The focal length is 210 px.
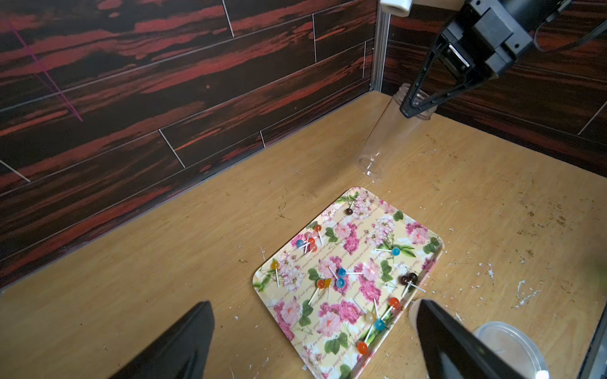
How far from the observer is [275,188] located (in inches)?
20.66

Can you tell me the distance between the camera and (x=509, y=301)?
325 millimetres

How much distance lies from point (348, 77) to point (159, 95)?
1.894ft

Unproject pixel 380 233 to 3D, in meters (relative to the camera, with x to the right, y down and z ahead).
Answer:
(0.134, 0.076, 0.414)

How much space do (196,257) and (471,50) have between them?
0.501 meters

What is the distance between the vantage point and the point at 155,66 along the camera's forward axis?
0.407 metres

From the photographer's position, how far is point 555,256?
359 mm

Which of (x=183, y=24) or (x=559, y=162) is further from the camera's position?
(x=559, y=162)

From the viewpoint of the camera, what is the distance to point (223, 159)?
0.601m

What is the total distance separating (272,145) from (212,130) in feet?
0.563

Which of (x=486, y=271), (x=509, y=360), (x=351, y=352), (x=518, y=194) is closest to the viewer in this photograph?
(x=509, y=360)

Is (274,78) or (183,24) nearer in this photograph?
(183,24)

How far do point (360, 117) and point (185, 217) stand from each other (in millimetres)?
570

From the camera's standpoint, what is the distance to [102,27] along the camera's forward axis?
0.343 meters

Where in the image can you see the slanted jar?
[377,144]

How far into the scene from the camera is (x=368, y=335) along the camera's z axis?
0.307 m

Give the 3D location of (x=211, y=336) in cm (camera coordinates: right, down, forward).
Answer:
(-4.5, 6.1, 9.6)

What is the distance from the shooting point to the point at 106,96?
0.386 metres
